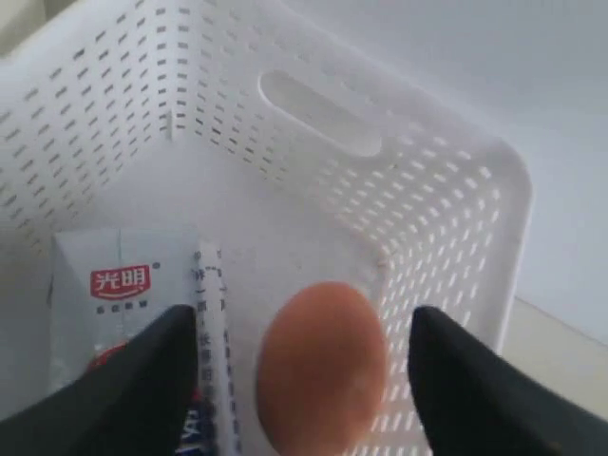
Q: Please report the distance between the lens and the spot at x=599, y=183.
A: 11.1 in
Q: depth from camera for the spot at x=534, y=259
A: 9.5 in
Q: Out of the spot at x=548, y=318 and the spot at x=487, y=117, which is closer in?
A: the spot at x=548, y=318
